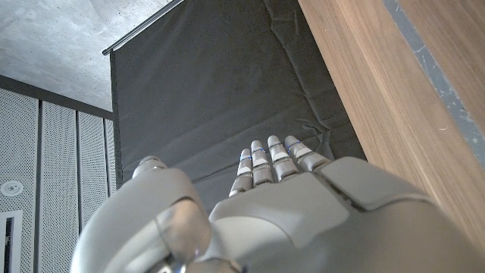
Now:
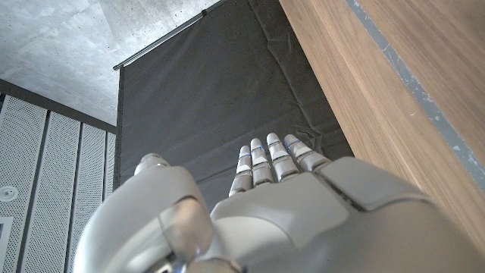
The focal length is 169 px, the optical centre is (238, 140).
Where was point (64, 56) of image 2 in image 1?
[46, 41]
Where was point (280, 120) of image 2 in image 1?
[286, 114]
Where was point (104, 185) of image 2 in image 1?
[108, 176]
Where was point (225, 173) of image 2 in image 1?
[228, 170]
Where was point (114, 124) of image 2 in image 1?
[111, 110]
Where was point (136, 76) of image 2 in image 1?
[127, 62]
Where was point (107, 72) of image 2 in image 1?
[97, 56]
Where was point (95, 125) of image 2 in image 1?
[91, 112]
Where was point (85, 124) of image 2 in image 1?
[80, 112]
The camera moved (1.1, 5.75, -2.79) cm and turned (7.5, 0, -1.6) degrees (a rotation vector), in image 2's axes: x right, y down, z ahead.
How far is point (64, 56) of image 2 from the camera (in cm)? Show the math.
In image 1: (46, 41)
Lens distortion: small, but non-square pixels can throw off triangulation
Estimated depth ≈ 94.7 cm
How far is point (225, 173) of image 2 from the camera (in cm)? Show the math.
In image 1: (228, 170)
Lens distortion: small
With the camera's turn undone = (228, 170) rotated by (-7.5, 0, 1.6) degrees = (226, 193)
Disparity in y = 193 − 173 = 20 px
Pixels from centre = 193 − 140 = 53 px
Depth = (focal length × move down − pixels from centre × move ahead) / disparity = (169 × 5.75 − 53 × (-2.79)) / 20 = (971.75 − (-147.87)) / 20 = 1119.62 / 20 = 56.0 cm
